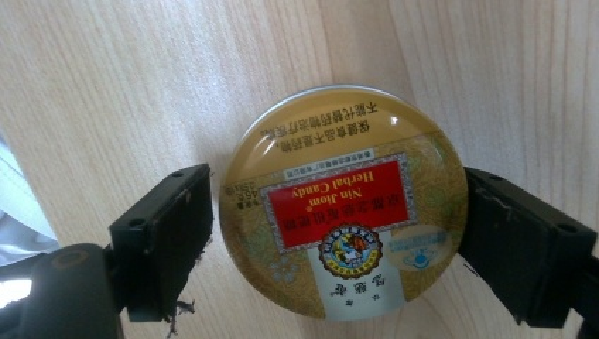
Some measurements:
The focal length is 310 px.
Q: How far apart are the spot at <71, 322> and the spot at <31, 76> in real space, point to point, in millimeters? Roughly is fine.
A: 95
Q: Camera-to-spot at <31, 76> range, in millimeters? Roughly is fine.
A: 102
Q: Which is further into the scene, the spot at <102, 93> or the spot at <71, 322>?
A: spot at <102, 93>
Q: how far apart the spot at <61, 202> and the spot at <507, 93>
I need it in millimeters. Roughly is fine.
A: 162
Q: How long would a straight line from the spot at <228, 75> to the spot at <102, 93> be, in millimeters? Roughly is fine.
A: 43
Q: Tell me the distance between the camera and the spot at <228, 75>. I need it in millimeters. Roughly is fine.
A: 100
